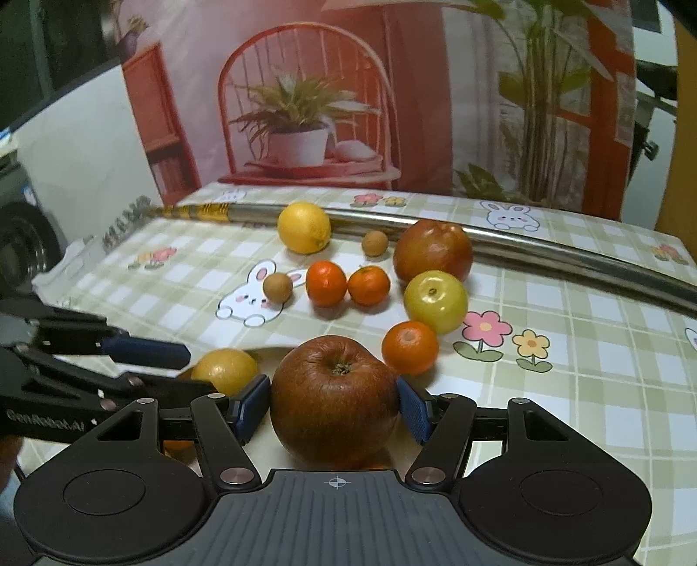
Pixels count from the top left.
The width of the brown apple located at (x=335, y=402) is 5.5 cm.
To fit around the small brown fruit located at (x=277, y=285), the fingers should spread 2.7 cm.
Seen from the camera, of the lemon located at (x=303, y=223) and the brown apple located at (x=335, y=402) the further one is the lemon.
